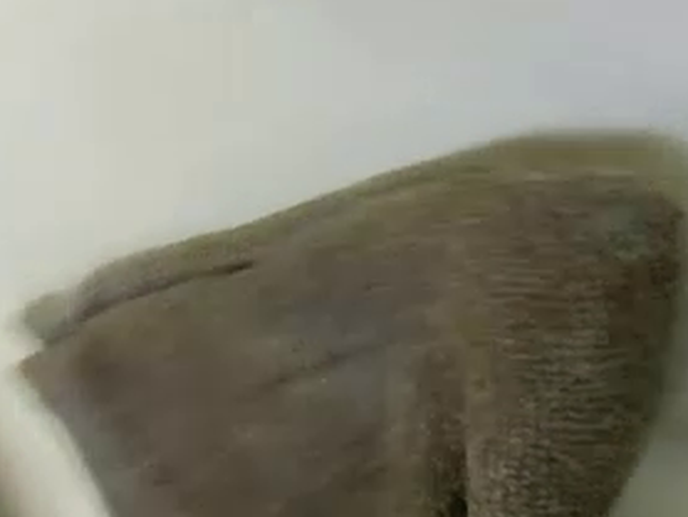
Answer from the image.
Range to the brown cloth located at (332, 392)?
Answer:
16.8 cm
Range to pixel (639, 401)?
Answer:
13.0 cm
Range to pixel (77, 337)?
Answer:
19.3 cm
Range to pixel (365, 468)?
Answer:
17.1 cm
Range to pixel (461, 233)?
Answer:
14.3 cm
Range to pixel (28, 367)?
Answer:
20.2 cm
